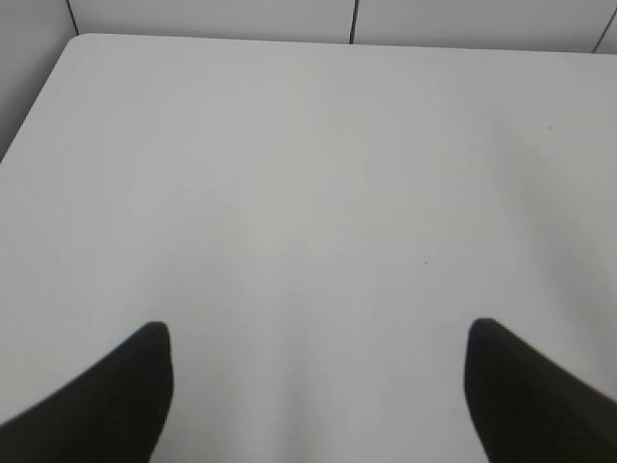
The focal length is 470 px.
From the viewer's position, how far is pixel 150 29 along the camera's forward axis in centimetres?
62.0

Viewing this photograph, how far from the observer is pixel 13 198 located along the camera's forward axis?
1.392ft

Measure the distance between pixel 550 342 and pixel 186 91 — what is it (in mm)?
447

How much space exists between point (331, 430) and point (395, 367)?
0.065 m

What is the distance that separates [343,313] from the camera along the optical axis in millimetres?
369

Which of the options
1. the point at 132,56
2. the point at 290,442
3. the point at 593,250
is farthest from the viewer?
the point at 132,56

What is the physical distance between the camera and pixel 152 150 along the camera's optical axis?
1.569 ft

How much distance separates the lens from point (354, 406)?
12.62 inches

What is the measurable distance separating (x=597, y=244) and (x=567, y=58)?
345 mm

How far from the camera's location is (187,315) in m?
0.357

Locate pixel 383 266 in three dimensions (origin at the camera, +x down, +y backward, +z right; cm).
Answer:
(4.1, -40.3, 6.1)

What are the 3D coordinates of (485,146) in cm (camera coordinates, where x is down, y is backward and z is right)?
(-7.9, -52.0, 19.0)

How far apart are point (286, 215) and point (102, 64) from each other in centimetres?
32.6

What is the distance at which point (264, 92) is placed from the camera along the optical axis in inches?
22.03

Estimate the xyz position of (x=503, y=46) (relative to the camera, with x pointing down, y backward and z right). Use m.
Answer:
(-0.234, -0.651, 0.262)

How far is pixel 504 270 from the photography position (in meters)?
0.404

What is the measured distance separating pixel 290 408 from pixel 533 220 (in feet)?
0.937

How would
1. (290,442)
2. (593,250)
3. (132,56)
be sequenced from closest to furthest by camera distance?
1. (290,442)
2. (593,250)
3. (132,56)

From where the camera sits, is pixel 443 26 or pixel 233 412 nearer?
pixel 233 412

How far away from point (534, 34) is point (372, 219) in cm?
39.9

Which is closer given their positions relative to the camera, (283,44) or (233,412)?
(233,412)

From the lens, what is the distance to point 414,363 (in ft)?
1.128

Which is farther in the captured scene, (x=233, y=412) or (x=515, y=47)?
(x=515, y=47)
